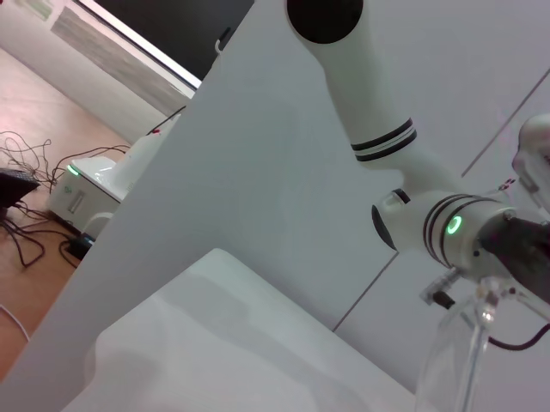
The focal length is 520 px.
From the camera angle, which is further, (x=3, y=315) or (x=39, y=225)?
(x=39, y=225)

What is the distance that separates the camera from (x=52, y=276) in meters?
1.849

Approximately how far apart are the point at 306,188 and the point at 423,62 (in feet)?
0.789

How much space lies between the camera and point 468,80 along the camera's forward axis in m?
0.713

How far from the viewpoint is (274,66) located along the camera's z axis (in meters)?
0.763

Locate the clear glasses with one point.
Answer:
[463,360]

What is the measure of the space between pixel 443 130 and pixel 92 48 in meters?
4.431

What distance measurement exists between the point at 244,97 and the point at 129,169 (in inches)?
65.85

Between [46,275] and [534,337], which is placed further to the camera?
[46,275]

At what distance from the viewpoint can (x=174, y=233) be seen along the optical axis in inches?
32.67

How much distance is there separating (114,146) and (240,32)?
3.148 m

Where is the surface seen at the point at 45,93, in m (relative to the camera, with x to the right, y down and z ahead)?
(-1.655, -0.809, 3.688)

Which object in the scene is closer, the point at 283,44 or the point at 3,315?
the point at 283,44

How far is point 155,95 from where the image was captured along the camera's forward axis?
476.7cm

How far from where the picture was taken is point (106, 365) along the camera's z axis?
395mm

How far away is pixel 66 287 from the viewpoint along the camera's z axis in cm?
88.2

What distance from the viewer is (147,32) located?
4656 mm

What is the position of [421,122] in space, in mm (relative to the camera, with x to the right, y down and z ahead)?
(197, -121, 732)
